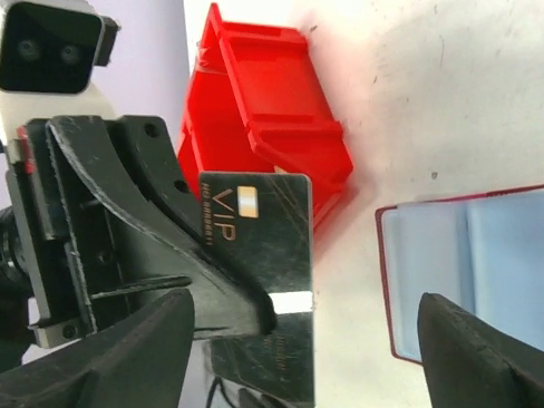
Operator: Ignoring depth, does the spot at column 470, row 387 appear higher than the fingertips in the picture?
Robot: no
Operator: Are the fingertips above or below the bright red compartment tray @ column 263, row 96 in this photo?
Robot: below
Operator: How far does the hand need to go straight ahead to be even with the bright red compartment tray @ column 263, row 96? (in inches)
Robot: 8.8 inches
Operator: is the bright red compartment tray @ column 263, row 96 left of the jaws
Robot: yes
